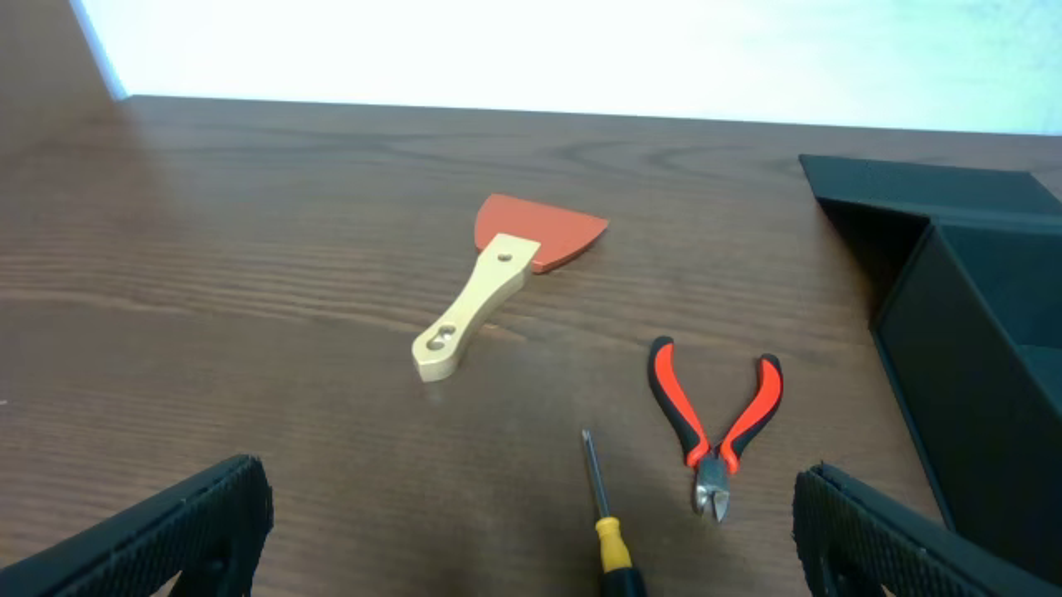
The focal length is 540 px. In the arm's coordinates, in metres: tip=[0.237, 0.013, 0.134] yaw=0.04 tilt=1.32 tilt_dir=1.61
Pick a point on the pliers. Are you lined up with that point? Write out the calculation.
Pliers: at (717, 463)
Where the gripper would land if it went straight down: below the picture
Gap right in the picture ≈ 0.088 m
Gap up in the picture ≈ 0.092 m
Picture right, in the arm's axes = (cos(yaw), sin(yaw)) = (cos(0.04), sin(0.04)) = (0.999, 0.040)
Picture up, in the arm's axes = (-sin(yaw), cos(yaw)) = (-0.040, 0.999)
Move = gap right × picture right + gap up × picture up = 0.088 × (0.999, 0.040) + 0.092 × (-0.040, 0.999) = (0.084, 0.095) m
Goal = tip + move = (0.237, 0.013) + (0.084, 0.095) = (0.321, 0.108) m
Length of the move = √(0.084² + 0.095²) = 0.127 m
Lined up (within 0.02 m)? 0.127 ≥ 0.02, so no
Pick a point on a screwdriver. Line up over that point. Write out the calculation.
Screwdriver: at (621, 571)
Where the gripper would land if it went straight down: below the picture
Gap right in the picture ≈ 0.036 m
Gap up in the picture ≈ 0.041 m
Picture right, in the arm's axes = (cos(yaw), sin(yaw)) = (cos(0.04), sin(0.04)) = (0.999, 0.040)
Picture up, in the arm's axes = (-sin(yaw), cos(yaw)) = (-0.040, 0.999)
Move = gap right × picture right + gap up × picture up = 0.036 × (0.999, 0.040) + 0.041 × (-0.040, 0.999) = (0.034, 0.042) m
Goal = tip + move = (0.237, 0.013) + (0.034, 0.042) = (0.271, 0.055) m
Length of the move = √(0.034² + 0.042²) = 0.054 m
Lined up already (within 0.02 m)? 0.054 ≥ 0.02, so no
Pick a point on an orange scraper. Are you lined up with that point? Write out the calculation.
Orange scraper: at (533, 234)
Where the gripper would land if it went straight down: below the picture
Gap right in the picture ≈ 0.001 m
Gap up in the picture ≈ 0.274 m
Picture right, in the arm's axes = (cos(yaw), sin(yaw)) = (cos(0.04), sin(0.04)) = (0.999, 0.040)
Picture up, in the arm's axes = (-sin(yaw), cos(yaw)) = (-0.040, 0.999)
Move = gap right × picture right + gap up × picture up = 0.001 × (0.999, 0.040) + 0.274 × (-0.040, 0.999) = (-0.010, 0.274) m
Goal = tip + move = (0.237, 0.013) + (-0.010, 0.274) = (0.227, 0.287) m
Length of the move = √((-0.010)² + 0.274²) = 0.274 m
Lined up (within 0.02 m)? 0.274 ≥ 0.02, so no
